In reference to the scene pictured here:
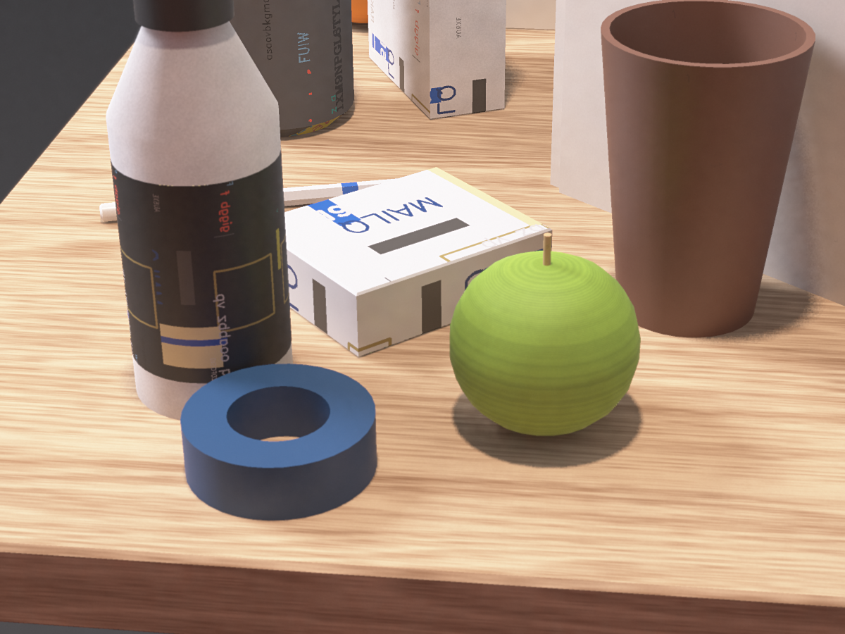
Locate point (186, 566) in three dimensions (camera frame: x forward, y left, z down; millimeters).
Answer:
(461, 68, 72)

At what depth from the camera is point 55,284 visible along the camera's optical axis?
611 mm

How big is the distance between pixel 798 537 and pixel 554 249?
0.655 ft

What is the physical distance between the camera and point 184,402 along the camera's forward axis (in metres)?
0.52

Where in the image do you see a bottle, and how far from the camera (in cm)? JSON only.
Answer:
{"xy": [198, 203], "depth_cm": 48.6}

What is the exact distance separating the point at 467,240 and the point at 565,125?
106mm

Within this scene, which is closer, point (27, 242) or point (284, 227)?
point (284, 227)

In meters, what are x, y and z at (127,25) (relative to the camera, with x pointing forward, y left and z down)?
(3.641, 0.672, -0.665)

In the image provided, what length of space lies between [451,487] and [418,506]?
0.56 inches

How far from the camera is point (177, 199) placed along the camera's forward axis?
0.48 metres

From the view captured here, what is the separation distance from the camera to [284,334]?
0.53m

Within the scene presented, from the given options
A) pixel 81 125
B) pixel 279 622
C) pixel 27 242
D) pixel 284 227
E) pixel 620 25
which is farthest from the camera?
pixel 81 125

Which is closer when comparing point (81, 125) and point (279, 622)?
point (279, 622)

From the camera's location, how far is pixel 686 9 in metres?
0.57

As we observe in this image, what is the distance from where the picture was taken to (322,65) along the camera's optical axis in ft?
2.38

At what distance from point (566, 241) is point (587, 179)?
0.04 metres

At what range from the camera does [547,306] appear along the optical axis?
48.4cm

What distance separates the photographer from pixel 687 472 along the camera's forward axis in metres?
0.50
